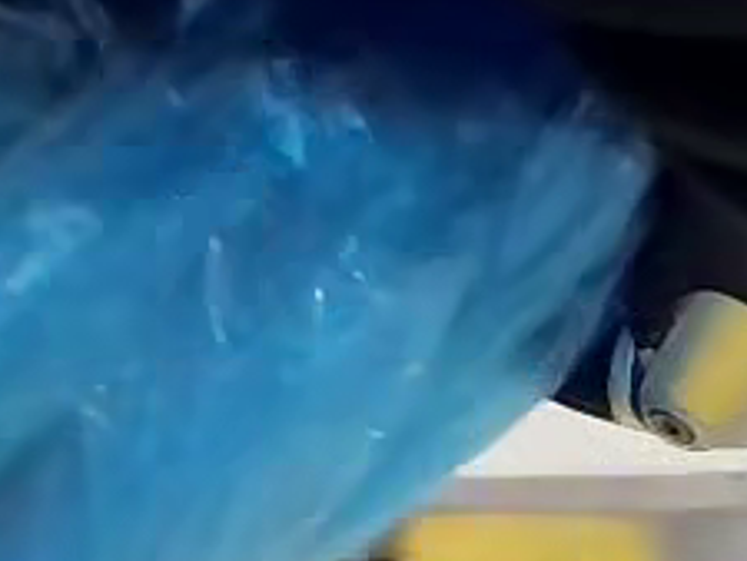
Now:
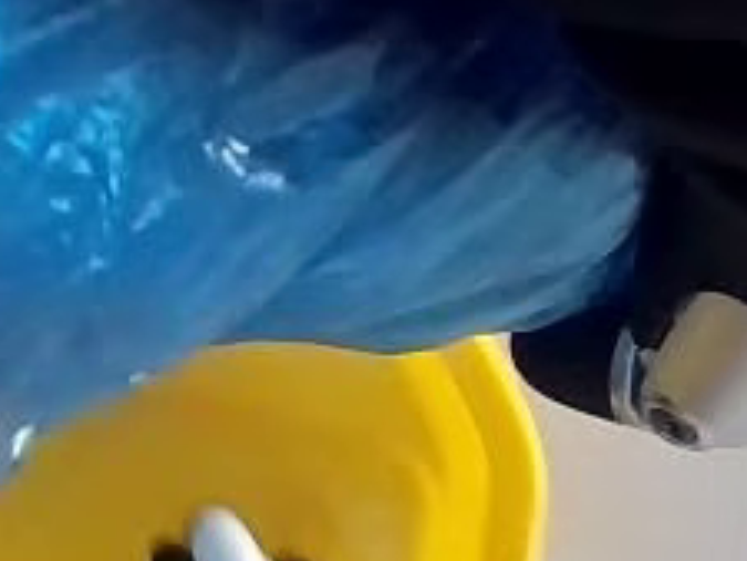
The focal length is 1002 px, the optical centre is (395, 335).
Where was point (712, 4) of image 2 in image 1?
on the gripper
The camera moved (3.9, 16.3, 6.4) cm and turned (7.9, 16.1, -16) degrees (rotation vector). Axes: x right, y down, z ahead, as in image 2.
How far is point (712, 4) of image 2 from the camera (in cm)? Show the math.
In image 1: it moves with the camera, so can't triangulate
Depth by eye ≈ 6.3 cm
